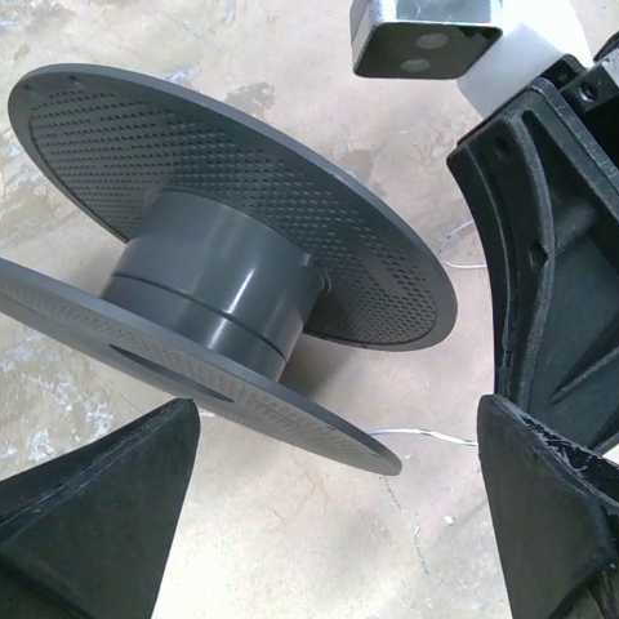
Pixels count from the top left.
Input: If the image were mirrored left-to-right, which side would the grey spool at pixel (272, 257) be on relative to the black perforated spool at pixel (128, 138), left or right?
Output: left
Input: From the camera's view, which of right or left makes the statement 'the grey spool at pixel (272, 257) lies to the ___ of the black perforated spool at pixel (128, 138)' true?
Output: right
